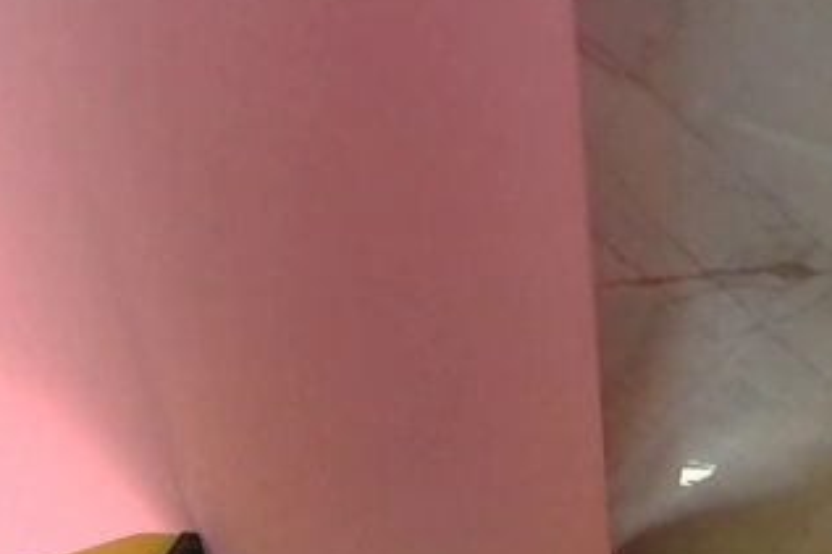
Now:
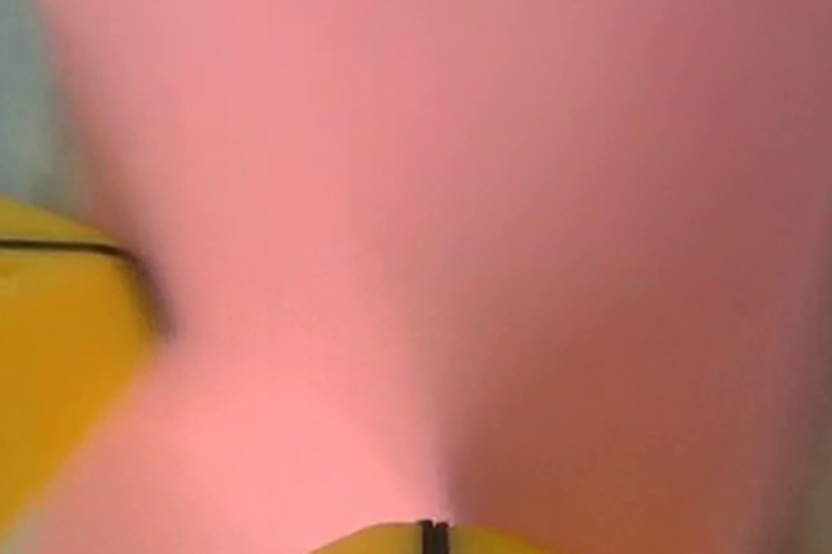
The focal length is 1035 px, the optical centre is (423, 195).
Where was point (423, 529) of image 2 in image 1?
on the gripper
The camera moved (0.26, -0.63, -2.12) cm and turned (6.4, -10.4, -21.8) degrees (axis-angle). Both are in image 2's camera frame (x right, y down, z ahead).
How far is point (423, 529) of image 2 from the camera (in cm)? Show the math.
In image 1: it moves with the camera, so can't triangulate
Depth ≈ 8.8 cm
